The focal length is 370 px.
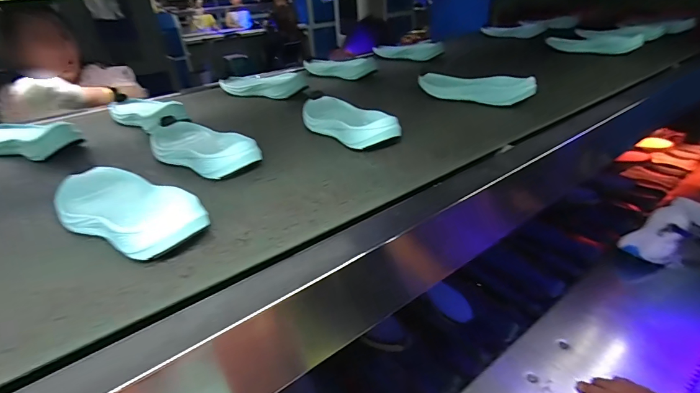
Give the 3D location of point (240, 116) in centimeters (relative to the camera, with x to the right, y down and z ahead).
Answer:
(-21.5, -15.7, 72.7)

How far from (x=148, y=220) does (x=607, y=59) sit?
1211mm

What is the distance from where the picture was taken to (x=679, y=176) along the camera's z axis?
1305 millimetres

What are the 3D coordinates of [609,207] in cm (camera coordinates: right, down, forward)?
(79.6, 3.3, 113.5)

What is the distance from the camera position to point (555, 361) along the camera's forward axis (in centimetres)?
68.5

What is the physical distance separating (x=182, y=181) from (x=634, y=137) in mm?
1318

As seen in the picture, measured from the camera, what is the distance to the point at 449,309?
32.17 inches

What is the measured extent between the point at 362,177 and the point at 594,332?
24.09 inches

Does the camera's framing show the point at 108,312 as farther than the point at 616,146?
No

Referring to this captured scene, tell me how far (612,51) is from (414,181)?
94.4 cm

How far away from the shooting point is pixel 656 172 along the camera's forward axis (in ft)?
4.334

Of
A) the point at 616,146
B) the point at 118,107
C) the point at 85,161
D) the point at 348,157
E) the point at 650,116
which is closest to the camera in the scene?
the point at 348,157

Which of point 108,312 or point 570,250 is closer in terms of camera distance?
point 108,312

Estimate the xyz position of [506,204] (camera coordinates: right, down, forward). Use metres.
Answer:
(0.563, 0.028, 1.337)

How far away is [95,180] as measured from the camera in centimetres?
43.7

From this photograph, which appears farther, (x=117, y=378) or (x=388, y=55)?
(x=388, y=55)

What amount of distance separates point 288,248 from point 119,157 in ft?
1.269

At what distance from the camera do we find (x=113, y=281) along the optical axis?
31.9 cm

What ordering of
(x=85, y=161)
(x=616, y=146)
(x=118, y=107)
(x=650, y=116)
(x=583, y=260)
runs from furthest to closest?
(x=616, y=146) → (x=650, y=116) → (x=583, y=260) → (x=118, y=107) → (x=85, y=161)

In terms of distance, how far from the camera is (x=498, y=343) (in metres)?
0.775

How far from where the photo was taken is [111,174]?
1.471ft

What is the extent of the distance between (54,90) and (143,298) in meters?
0.720

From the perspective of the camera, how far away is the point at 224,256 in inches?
13.36
